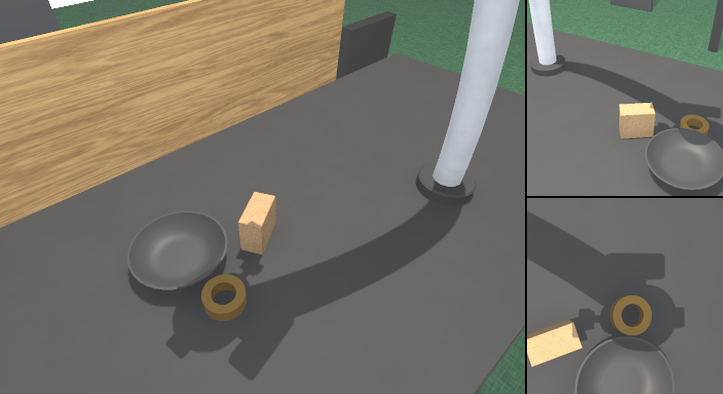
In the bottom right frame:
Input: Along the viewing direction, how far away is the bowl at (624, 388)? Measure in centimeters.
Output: The bowl at (624, 388) sits about 48.9 cm away.
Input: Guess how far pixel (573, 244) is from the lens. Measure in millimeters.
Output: That's 477 mm.
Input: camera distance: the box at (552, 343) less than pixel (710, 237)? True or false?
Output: True
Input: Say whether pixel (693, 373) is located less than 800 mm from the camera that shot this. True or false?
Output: True
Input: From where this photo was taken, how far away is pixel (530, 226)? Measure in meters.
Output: It's about 0.461 m away.
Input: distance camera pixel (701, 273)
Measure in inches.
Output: Pixel (701, 273) sits about 20.8 in away.
